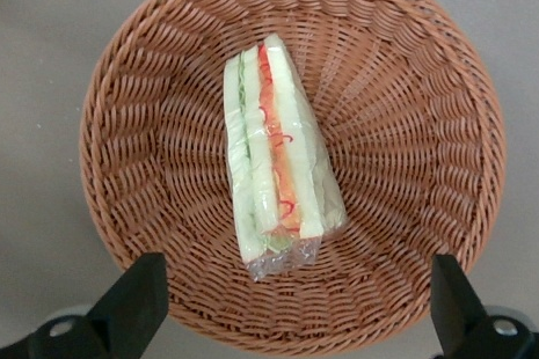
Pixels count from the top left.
The sandwich at (277, 159), left or right of the fingertips, and how much? A rough figure will do. It's 0.02m left.
Moving forward 0.056m along where it's aimed, does the hand stay short of the sandwich at (277, 159)? yes
